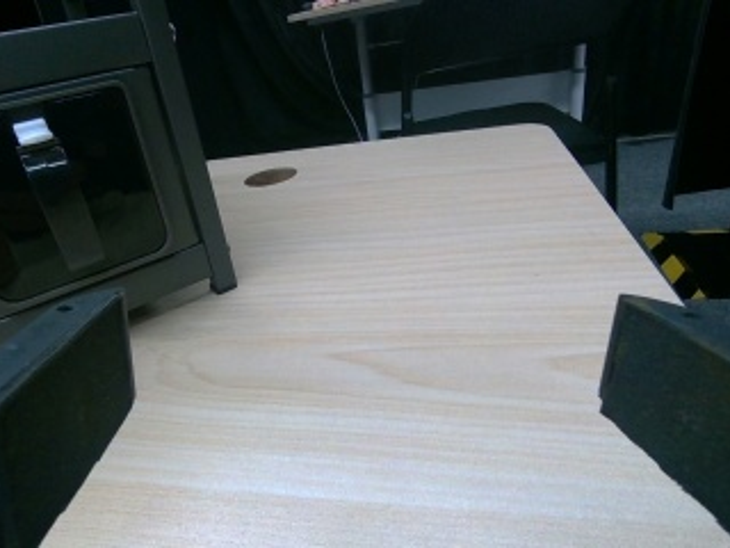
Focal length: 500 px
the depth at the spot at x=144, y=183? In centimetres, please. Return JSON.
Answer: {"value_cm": 28.8}
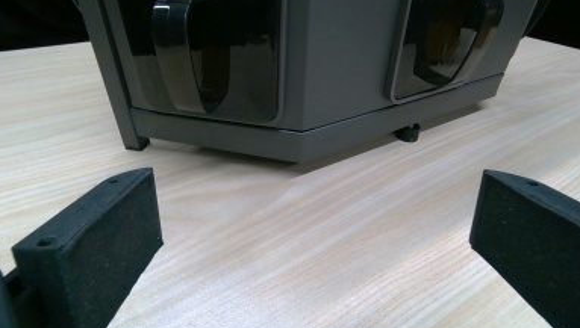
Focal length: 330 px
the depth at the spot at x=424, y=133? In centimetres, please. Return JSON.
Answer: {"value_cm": 31.2}
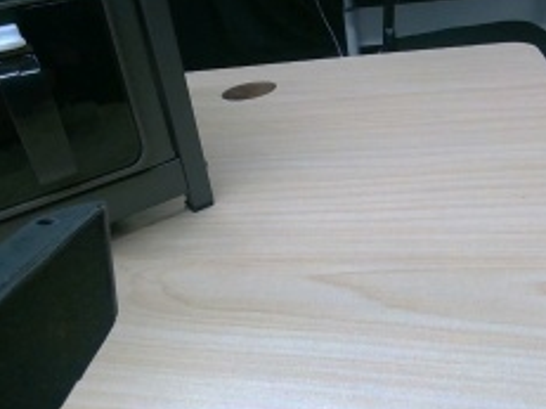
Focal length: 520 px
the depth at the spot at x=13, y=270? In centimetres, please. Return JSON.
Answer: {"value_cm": 7.1}
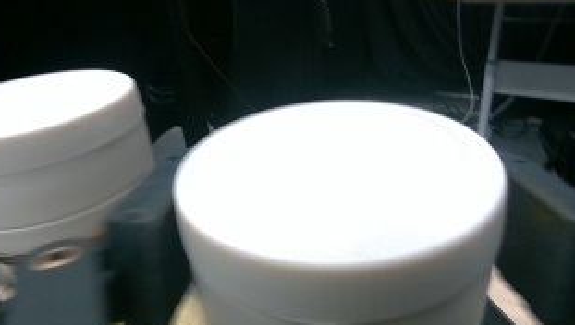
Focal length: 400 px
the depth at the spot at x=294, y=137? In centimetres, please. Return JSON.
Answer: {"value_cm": 8.7}
